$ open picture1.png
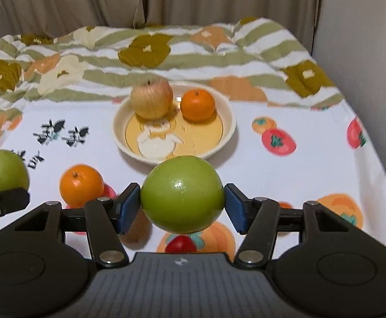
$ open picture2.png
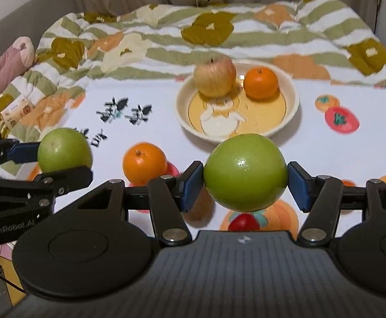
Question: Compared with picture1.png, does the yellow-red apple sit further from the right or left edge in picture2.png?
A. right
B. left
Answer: B

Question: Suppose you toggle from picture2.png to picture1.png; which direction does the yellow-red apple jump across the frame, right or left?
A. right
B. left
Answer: B

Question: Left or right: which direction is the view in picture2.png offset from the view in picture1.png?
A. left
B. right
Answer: A

